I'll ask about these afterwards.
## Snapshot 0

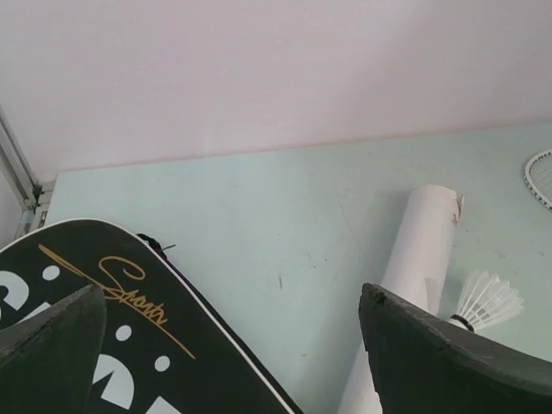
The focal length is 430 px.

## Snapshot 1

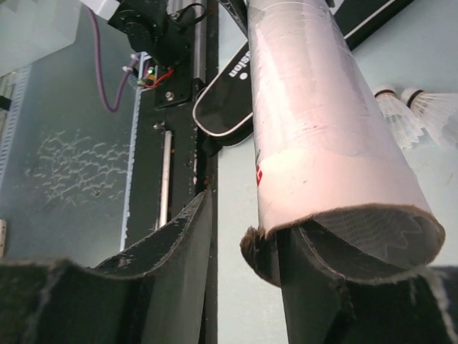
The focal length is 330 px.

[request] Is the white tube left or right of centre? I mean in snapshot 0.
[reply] Right.
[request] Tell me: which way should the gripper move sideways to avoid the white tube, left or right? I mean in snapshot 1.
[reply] Left.
